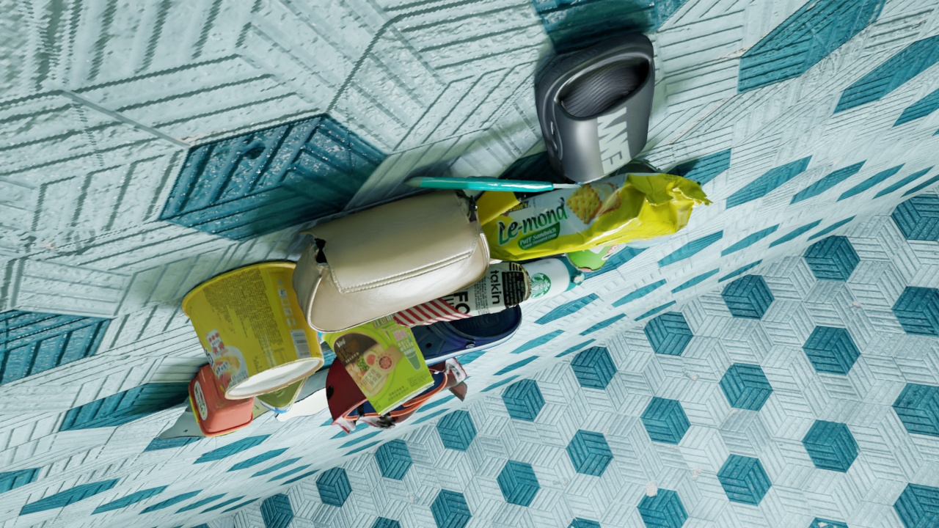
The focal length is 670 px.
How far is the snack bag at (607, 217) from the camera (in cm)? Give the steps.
Edge pixels: (482, 229), (708, 198)
Physical size ≈ 26.4 cm
Apparent size = √((708 - 482)² + (229 - 198)²) = 228 px
Distance from the camera = focal length · physical size / apparent size = 670 · 26.4 / 228 = 77.6 cm
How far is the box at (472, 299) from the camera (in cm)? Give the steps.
Edge pixels: (397, 323), (528, 276)
Physical size ≈ 16.5 cm
Apparent size = √((528 - 397)² + (323 - 276)²) = 139 px
Distance from the camera = focal length · physical size / apparent size = 670 · 16.5 / 139 = 79.5 cm
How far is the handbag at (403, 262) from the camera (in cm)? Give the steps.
Edge pixels: (293, 288), (481, 225)
Physical size ≈ 20.3 cm
Apparent size = √((481 - 293)² + (288 - 225)²) = 198 px
Distance from the camera = focal length · physical size / apparent size = 670 · 20.3 / 198 = 68.7 cm
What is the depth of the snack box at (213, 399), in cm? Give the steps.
Edge pixels: (207, 363), (207, 436)
Physical size ≈ 10.3 cm
Apparent size = 436 - 363 = 73 px
Distance from the camera = focal length · physical size / apparent size = 670 · 10.3 / 73 = 94.5 cm
